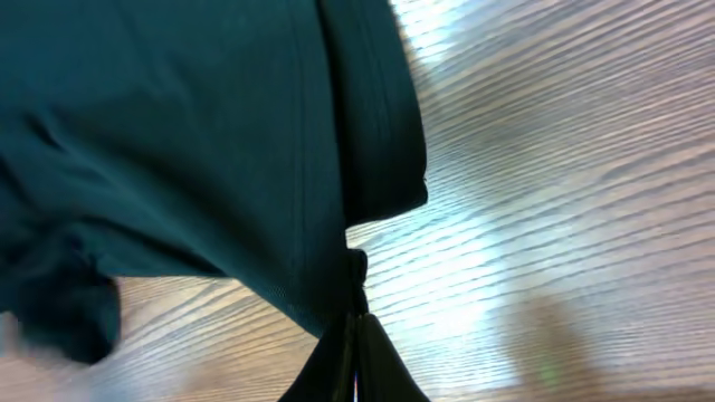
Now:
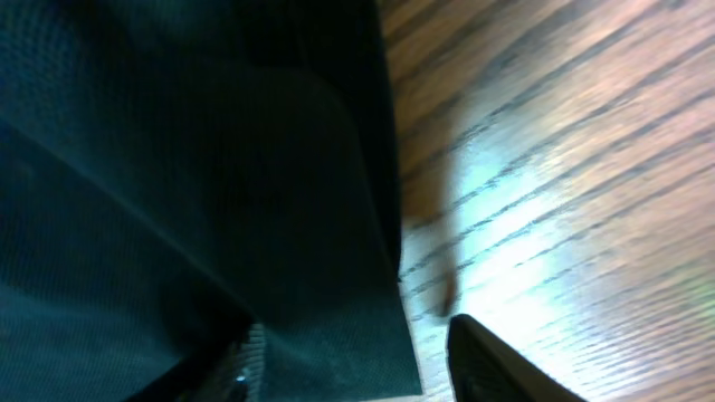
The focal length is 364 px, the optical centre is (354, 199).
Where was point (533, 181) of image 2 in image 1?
[420, 292]
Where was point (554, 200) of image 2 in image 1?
[427, 299]
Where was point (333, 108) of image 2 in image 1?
[364, 263]
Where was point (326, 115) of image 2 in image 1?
[362, 264]
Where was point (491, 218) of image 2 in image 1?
[407, 299]
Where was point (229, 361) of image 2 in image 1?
on the gripper
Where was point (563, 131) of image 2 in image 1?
[428, 281]
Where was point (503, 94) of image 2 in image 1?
[410, 268]
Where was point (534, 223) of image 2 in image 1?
[421, 304]
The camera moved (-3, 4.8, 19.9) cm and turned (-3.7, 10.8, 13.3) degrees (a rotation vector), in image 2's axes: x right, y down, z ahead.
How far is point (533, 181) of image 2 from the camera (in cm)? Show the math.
Same point in image 1: (420, 292)
Lens distortion: small
Without the rotation = (420, 292) rotated by (3.7, -10.8, -13.3) degrees = (367, 257)
Parallax in x = 367 - 533 = -166 px
Pixels from centre = 367 - 354 = 13 px
Depth = (focal length × move right - pixels from centre × move ahead) / parallax = (364 × (-3) - 13 × 19.9) / (-166) = (-1092 - 258.7) / (-166) = -1350.7 / (-166) = 8.1 cm
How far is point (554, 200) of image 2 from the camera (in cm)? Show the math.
Same point in image 1: (427, 299)
Lens distortion: small
Without the rotation = (427, 299) rotated by (3.7, -10.8, -13.3) degrees = (375, 261)
Parallax in x = 375 - 554 = -179 px
Pixels from centre = 375 - 354 = 21 px
Depth = (focal length × move right - pixels from centre × move ahead) / parallax = (364 × (-3) - 21 × 19.9) / (-179) = (-1092 - 417.9) / (-179) = -1509.9 / (-179) = 8.4 cm
